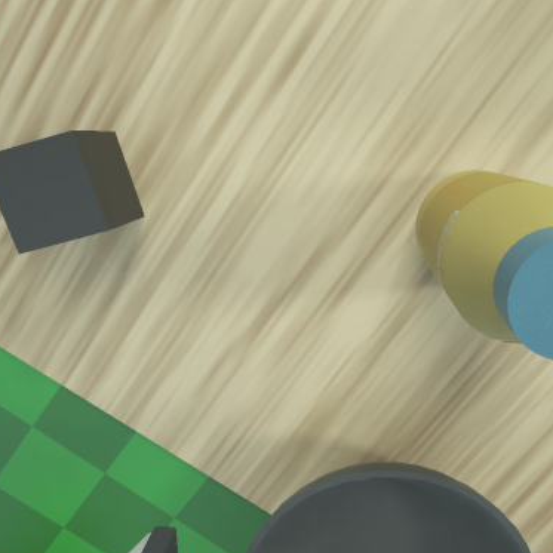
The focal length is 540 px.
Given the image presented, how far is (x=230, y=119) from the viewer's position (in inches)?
8.75

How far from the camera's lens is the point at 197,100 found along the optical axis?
222 millimetres

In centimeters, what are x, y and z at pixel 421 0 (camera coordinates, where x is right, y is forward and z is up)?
(5.5, 20.2, 10.3)

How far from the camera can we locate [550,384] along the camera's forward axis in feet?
0.761

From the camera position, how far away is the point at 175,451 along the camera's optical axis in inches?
10.39

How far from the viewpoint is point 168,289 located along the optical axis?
0.800 ft

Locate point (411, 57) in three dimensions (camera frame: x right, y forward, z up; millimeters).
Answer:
(52, 207, 85)

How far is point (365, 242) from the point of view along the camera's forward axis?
0.227 meters

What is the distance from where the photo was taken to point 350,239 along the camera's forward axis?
8.96 inches

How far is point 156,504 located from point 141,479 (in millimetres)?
16

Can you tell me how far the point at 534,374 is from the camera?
0.232m
